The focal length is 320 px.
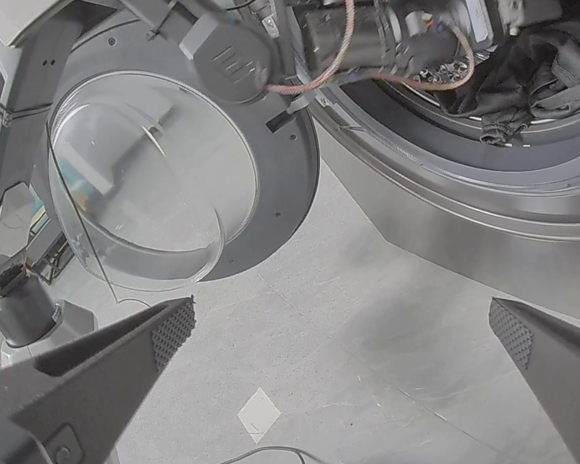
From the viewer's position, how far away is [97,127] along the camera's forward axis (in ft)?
1.167

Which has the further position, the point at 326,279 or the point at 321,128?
the point at 326,279

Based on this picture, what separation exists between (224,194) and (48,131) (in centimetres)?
25.5

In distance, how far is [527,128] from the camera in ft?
0.820

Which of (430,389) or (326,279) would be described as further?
(326,279)

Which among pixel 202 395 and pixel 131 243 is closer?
pixel 131 243

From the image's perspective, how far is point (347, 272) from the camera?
728 millimetres

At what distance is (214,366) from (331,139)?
0.666 metres

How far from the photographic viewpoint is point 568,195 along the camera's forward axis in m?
0.204

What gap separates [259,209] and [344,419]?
40.3 centimetres

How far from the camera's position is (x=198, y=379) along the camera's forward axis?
823mm

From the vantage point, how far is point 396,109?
329 millimetres

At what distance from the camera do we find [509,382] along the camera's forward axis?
0.404m

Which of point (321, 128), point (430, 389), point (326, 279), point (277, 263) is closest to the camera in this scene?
point (321, 128)

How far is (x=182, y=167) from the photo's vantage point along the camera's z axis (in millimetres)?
402

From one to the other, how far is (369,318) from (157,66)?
566mm

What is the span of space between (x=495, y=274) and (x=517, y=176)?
9.85 inches

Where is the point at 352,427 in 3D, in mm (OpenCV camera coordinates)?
(97, 347, 527)

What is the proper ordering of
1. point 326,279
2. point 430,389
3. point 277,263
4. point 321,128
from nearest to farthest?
point 321,128
point 430,389
point 326,279
point 277,263

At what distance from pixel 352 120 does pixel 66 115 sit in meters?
0.368

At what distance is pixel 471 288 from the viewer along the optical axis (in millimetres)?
520

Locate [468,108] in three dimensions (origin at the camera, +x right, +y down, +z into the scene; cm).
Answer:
(20.8, -13.6, 31.0)

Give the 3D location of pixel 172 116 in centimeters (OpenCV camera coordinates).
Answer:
(-14.3, -13.1, 35.0)
